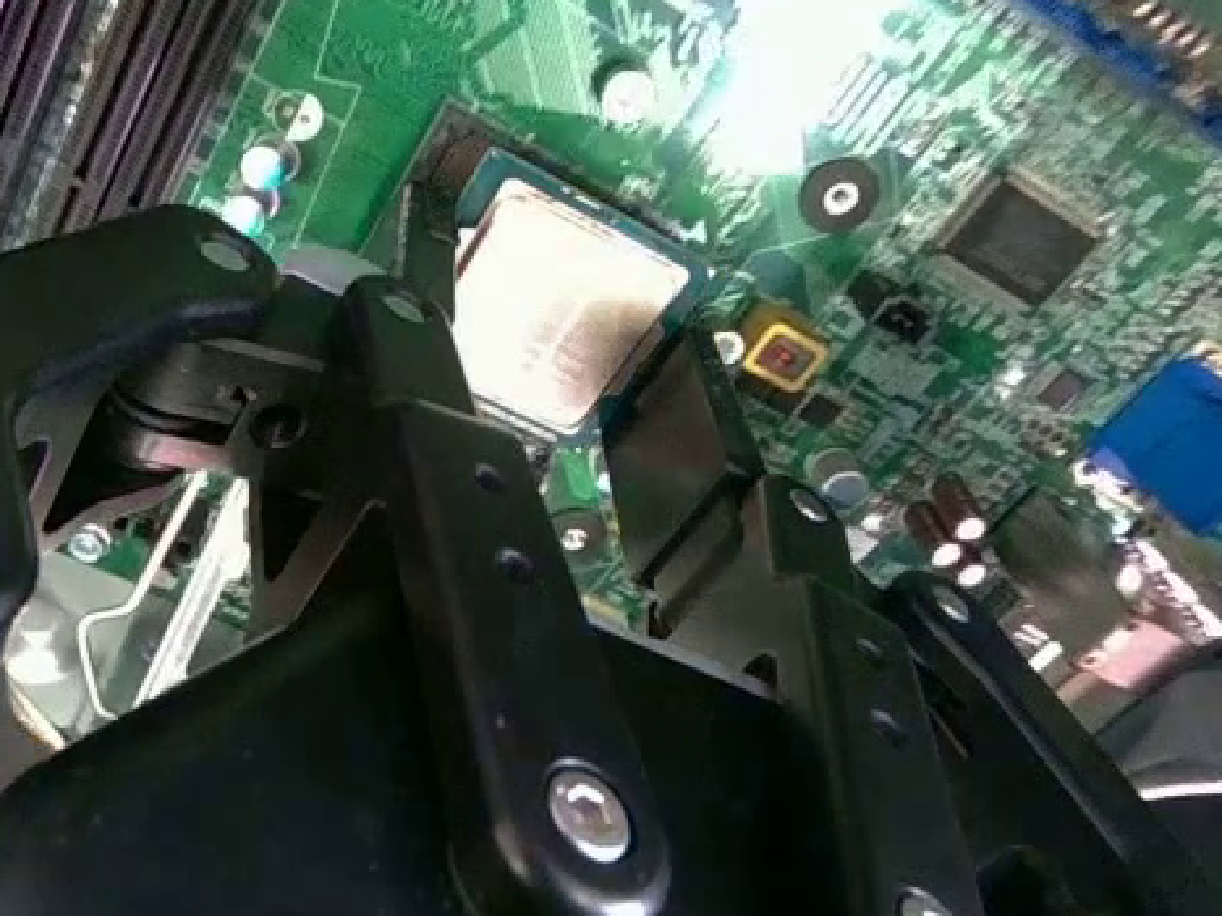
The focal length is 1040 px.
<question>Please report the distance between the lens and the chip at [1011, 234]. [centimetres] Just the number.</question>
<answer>15.8</answer>
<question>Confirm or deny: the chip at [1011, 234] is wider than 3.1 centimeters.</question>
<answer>no</answer>
